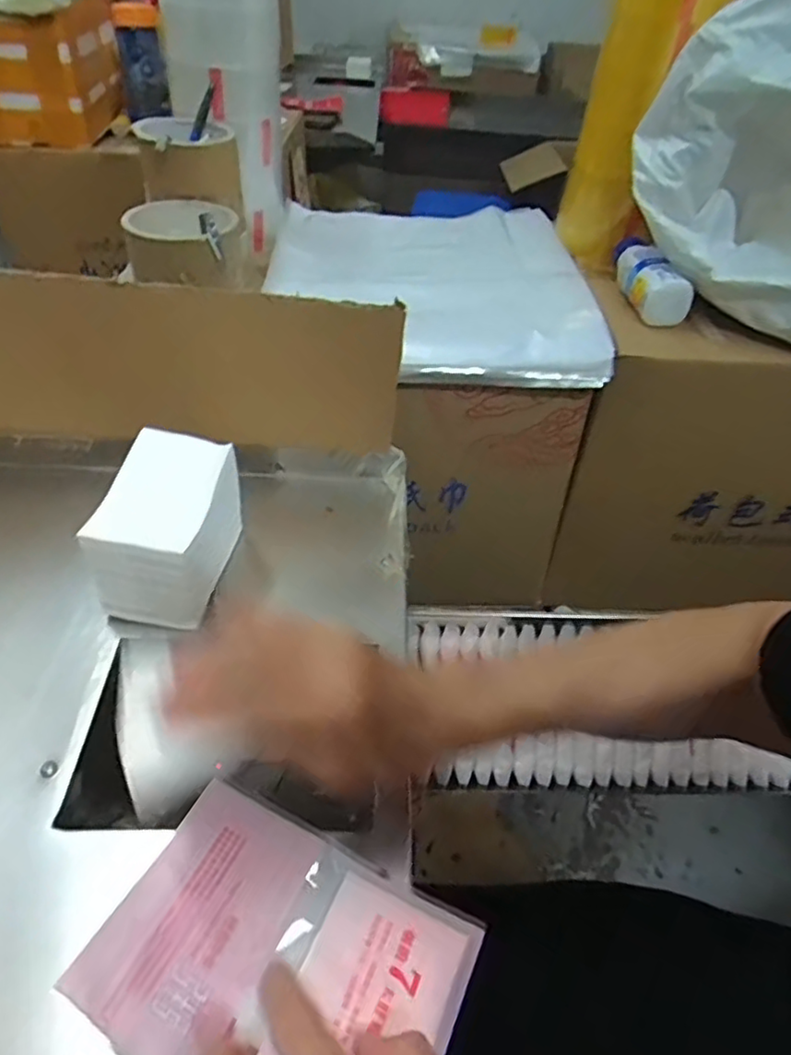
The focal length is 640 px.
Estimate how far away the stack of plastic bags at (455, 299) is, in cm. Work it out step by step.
Edges: (263, 290), (593, 295)
Actual size: about 36.6 cm
Apparent size = sqrt((593 - 263)^2 + (295 - 290)^2) = 330 px
Depth = focal length * actual size / apparent size = 640 * 36.6 / 330 = 71.0 cm
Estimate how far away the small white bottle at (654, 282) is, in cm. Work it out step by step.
Edges: (615, 248), (684, 320)
Actual size: about 10.5 cm
Apparent size = sqrt((684 - 615)^2 + (320 - 248)^2) = 100 px
Depth = focal length * actual size / apparent size = 640 * 10.5 / 100 = 67.2 cm
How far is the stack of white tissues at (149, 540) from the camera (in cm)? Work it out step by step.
Edges: (159, 429), (159, 627)
Actual size: about 13.7 cm
Apparent size = 627 - 429 = 198 px
Depth = focal length * actual size / apparent size = 640 * 13.7 / 198 = 44.3 cm
